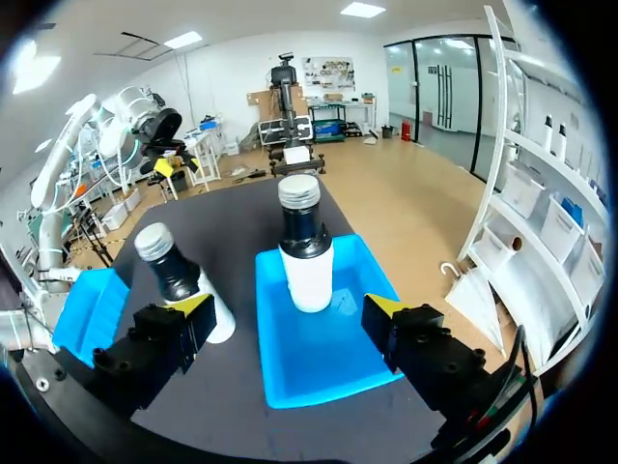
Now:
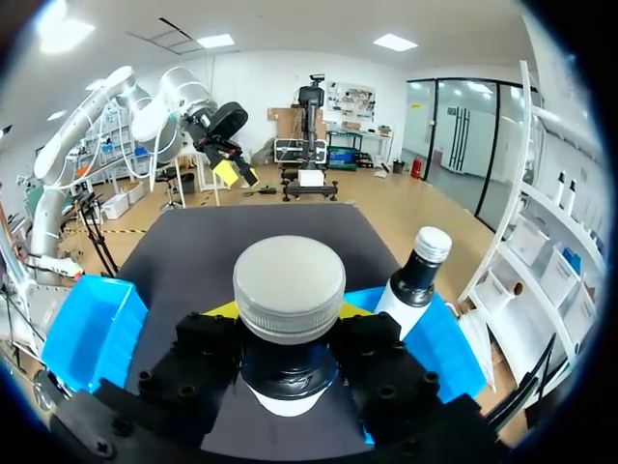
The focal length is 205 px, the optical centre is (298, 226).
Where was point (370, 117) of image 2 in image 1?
[351, 86]
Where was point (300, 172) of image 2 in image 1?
[285, 151]
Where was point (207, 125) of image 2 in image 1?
[149, 133]
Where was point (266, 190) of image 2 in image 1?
[256, 174]
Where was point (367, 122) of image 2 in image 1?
[349, 91]
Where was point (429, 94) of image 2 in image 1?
[407, 56]
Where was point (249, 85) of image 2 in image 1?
[224, 75]
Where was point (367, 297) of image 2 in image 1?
hidden
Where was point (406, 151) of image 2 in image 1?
[393, 115]
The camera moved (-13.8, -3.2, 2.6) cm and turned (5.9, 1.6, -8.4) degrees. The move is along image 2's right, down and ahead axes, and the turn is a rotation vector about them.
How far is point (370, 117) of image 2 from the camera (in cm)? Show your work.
In image 1: (351, 86)
Lens distortion: too large to triangulate
Depth by eye ≈ 383.5 cm
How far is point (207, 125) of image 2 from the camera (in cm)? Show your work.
In image 1: (149, 133)
Lens distortion: too large to triangulate
Depth by eye ≈ 32.3 cm
